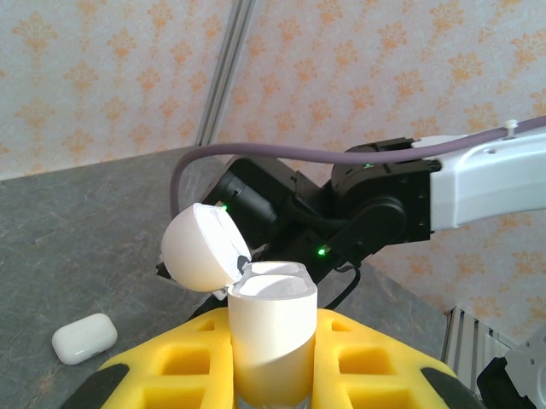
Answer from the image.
### What is the depth value of the open white case at [271, 324] (cm)?
It's 6.9 centimeters away.

### What is the depth value of the point at [341, 20] (cm)?
It's 66.8 centimeters away.

### What is the depth value of the point at [91, 197] (cm)?
It's 57.4 centimeters away.

### What is the depth value of the point at [20, 291] (cm)?
It's 39.3 centimeters away.

### What is the depth value of the point at [504, 44] (cm)?
It's 54.9 centimeters away.

### What is the depth value of the point at [72, 342] (cm)?
It's 34.7 centimeters away.

### What depth does the camera see the point at [25, 349] at (cm)?
Its depth is about 34.5 centimeters.

### the depth at the point at [76, 366] (cm)?
Its depth is about 34.9 centimeters.

